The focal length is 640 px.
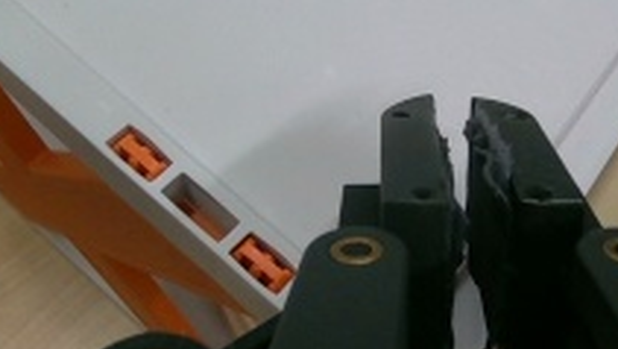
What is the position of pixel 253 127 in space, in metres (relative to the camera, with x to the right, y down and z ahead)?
(-0.009, -0.008, 0.106)

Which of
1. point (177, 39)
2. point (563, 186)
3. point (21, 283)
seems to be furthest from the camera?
point (21, 283)

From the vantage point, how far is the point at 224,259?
0.092 meters

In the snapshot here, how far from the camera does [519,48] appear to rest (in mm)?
131

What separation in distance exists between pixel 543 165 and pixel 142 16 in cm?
7.0

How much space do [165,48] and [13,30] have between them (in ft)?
0.072

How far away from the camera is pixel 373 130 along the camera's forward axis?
11.3cm

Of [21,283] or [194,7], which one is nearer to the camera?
[194,7]

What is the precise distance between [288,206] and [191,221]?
0.048 ft

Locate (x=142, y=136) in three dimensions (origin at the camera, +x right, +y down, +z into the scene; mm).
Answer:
(-24, -6, 97)

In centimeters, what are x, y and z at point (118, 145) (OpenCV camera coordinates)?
(-2.7, -0.4, 9.6)

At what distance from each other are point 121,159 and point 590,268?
6.5cm

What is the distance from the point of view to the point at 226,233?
9.8cm

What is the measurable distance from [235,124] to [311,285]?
4.5 centimetres

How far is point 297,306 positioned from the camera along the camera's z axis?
0.064 m

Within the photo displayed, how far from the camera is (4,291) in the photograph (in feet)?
0.858

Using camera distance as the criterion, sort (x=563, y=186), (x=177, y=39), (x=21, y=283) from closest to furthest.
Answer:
(x=563, y=186)
(x=177, y=39)
(x=21, y=283)

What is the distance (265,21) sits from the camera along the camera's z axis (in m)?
0.117

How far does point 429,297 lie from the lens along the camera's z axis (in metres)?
0.079

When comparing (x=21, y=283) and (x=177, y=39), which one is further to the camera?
(x=21, y=283)

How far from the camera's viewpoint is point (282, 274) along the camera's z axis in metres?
0.092

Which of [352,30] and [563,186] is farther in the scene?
[352,30]
